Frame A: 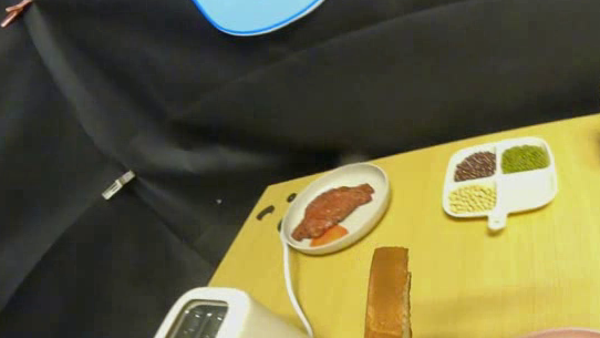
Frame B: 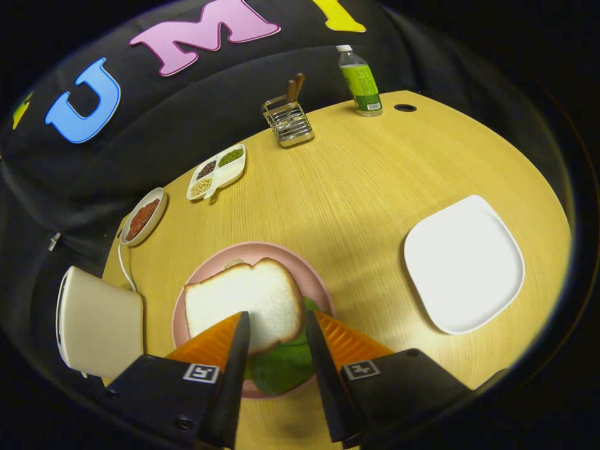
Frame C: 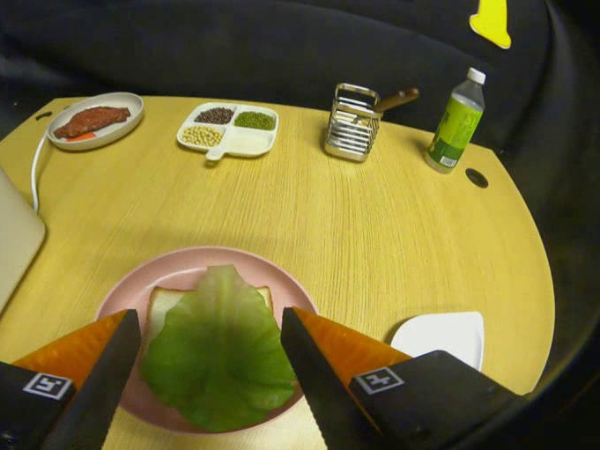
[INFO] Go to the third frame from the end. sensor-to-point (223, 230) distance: 1035mm
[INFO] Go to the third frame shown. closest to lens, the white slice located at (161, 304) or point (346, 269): the white slice located at (161, 304)
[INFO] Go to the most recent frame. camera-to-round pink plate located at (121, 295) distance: 223mm
